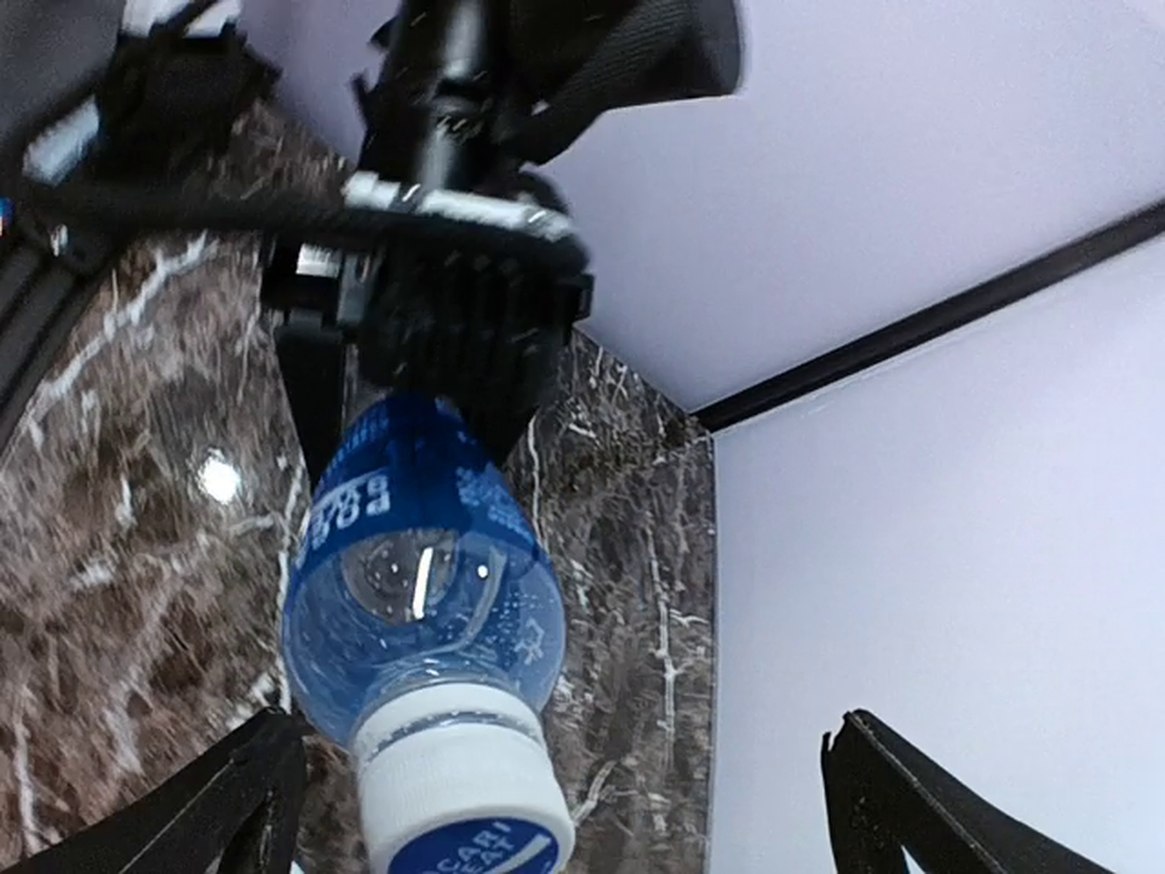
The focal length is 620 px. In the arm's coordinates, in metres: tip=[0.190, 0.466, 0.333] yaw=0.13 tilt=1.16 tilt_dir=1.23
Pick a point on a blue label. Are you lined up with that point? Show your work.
Blue label: at (483, 845)
Spot straight below the gripper: (168, 713)
Offset right in the picture ≈ -0.023 m (measured in the arm's xy plane; from this camera angle, the point appears right of the landing spot)
Offset up in the picture ≈ -0.012 m
Picture right, in the arm's axes = (cos(yaw), sin(yaw)) = (cos(0.13), sin(0.13)) = (0.992, 0.130)
Picture up, in the arm's axes = (-sin(yaw), cos(yaw)) = (-0.130, 0.992)
Move = offset right × picture right + offset up × picture up = -0.023 × (0.992, 0.130) + (-0.012) × (-0.130, 0.992) = (-0.021, -0.015) m
New position = tip + move = (0.190, 0.466) + (-0.021, -0.015) = (0.169, 0.451) m
Distance to move = √((-0.021)² + (-0.015)²) = 0.026 m
Lined up (within 0.02 m)? 0.026 ≥ 0.02, so no
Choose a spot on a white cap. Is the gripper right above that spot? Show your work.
White cap: at (476, 765)
Spot straight below the gripper: (168, 713)
Offset right in the picture ≈ -0.024 m (measured in the arm's xy plane; from this camera angle, the point appears right of the landing spot)
Offset up in the picture ≈ -0.002 m
Picture right, in the arm's axes = (cos(yaw), sin(yaw)) = (cos(0.13), sin(0.13)) = (0.992, 0.130)
Picture up, in the arm's axes = (-sin(yaw), cos(yaw)) = (-0.130, 0.992)
Move = offset right × picture right + offset up × picture up = -0.024 × (0.992, 0.130) + (-0.002) × (-0.130, 0.992) = (-0.024, -0.005) m
New position = tip + move = (0.190, 0.466) + (-0.024, -0.005) = (0.166, 0.461) m
Distance to move = √((-0.024)² + (-0.005)²) = 0.025 m
Lined up (within 0.02 m)? 0.025 ≥ 0.02, so no
